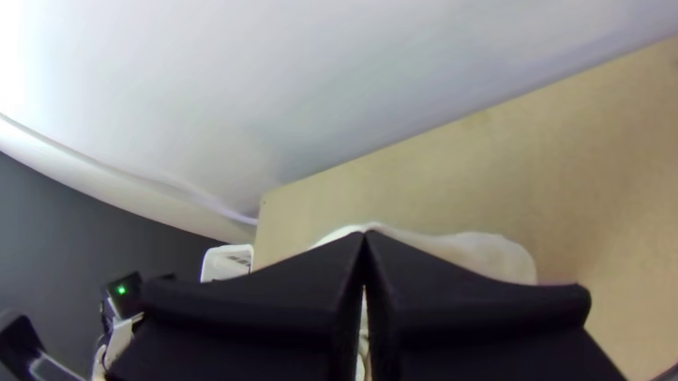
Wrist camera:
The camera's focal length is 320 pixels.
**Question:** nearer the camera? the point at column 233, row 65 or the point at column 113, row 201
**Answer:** the point at column 233, row 65

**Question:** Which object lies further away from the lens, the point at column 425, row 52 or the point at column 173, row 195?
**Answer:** the point at column 173, row 195

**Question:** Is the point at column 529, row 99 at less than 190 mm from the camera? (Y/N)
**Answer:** N

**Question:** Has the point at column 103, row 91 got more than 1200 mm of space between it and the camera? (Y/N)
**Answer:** N

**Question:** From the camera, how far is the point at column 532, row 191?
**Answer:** 327 mm

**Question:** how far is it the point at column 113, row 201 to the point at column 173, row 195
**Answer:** 505 mm

